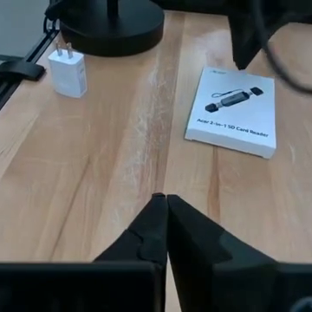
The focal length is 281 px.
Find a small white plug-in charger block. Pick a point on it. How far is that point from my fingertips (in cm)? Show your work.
Where the fingertips would meet: at (163, 204), depth ≈ 10.9 cm
Small white plug-in charger block: at (68, 71), depth ≈ 29.2 cm
Forward = object depth - fingertip depth = 29.2 - 10.9 = 18.3 cm
Right of the fingertips ≈ -8.2 cm
Down from the fingertips ≈ -10.8 cm
Straight-line distance = √(forward² + right² + down²) = √(18.3² + (-8.2)² + (-10.8)²) = 22.8 cm
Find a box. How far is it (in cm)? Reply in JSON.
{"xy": [232, 113], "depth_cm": 28.3}
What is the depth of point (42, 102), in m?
0.309
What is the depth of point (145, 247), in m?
0.064
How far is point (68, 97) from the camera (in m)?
0.316
